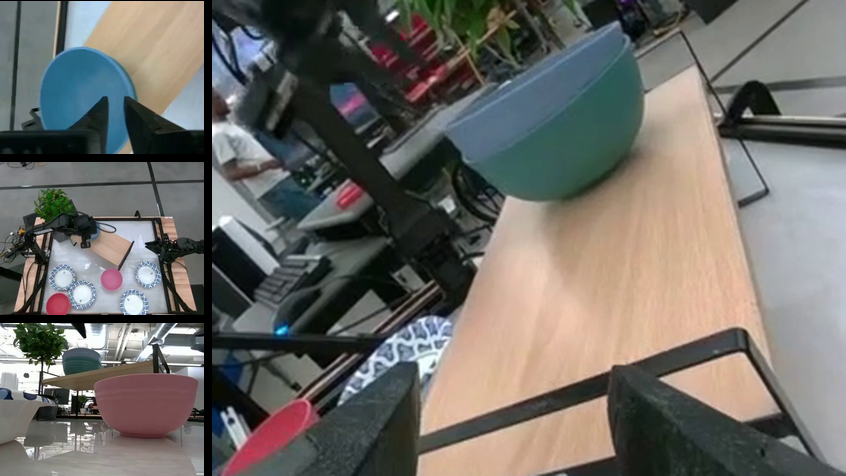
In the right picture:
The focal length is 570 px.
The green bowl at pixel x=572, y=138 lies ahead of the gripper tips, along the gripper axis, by 36.1 cm.
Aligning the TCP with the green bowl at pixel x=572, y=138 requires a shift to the right.
